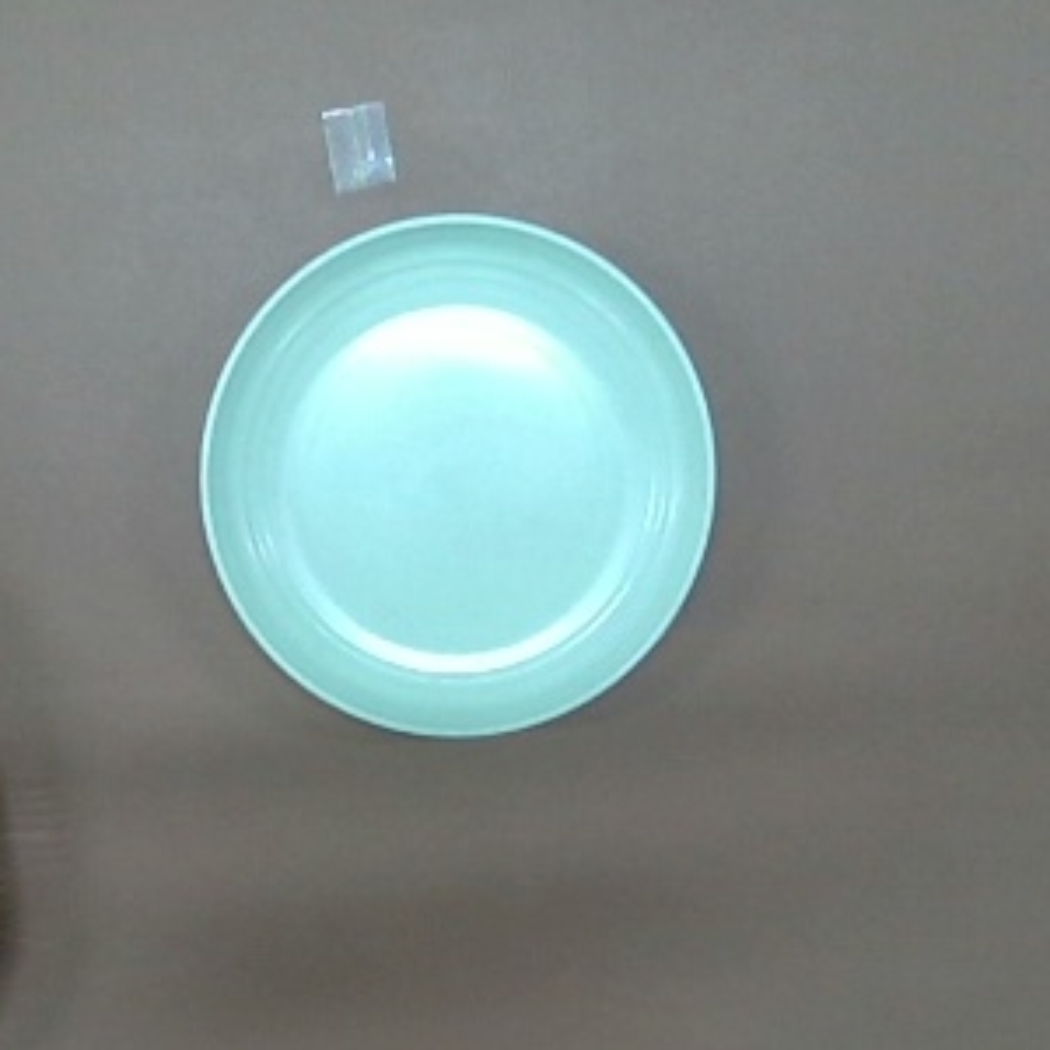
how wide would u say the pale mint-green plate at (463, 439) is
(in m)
around 0.195 m
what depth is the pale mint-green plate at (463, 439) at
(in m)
around 0.532 m
